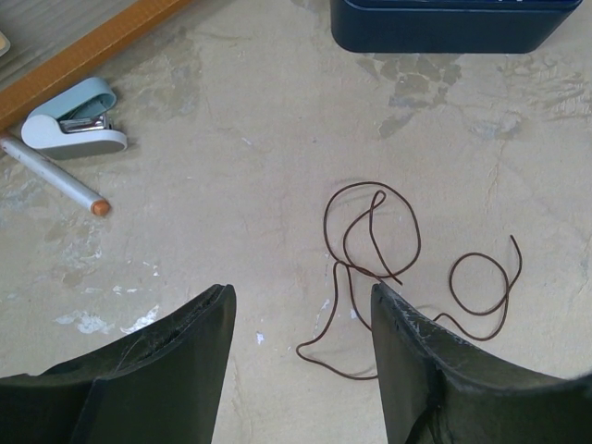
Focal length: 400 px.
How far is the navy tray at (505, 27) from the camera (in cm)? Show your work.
Real span ~ 17.3 cm
Edge pixels: (331, 26), (557, 26)
Span in the image = 557 - 331 = 226 px
Distance from the camera = focal length * real span / span in the image = 400 * 17.3 / 226 = 30.6 cm
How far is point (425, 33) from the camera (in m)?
0.307
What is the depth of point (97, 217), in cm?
29.9
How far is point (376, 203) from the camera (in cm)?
31.1
